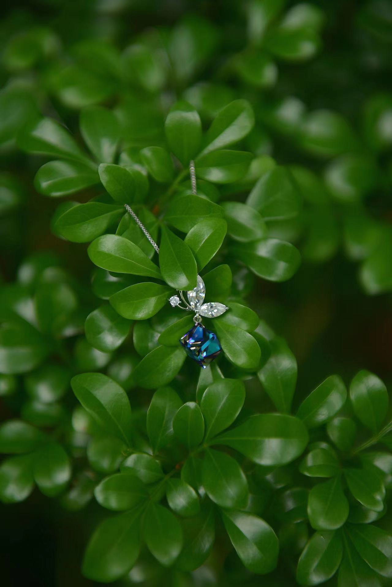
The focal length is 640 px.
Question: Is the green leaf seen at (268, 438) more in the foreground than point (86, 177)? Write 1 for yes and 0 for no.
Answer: 1

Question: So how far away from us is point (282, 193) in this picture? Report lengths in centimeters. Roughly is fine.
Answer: The depth is 22 cm.

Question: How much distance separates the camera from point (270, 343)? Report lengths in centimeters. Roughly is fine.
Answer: It's roughly 21 cm from the lens.

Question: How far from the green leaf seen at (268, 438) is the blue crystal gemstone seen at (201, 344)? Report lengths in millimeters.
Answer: roughly 34 mm

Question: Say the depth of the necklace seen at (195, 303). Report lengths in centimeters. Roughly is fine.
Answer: The depth is 20 cm.

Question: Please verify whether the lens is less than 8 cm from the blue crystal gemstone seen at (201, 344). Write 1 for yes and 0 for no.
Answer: 0

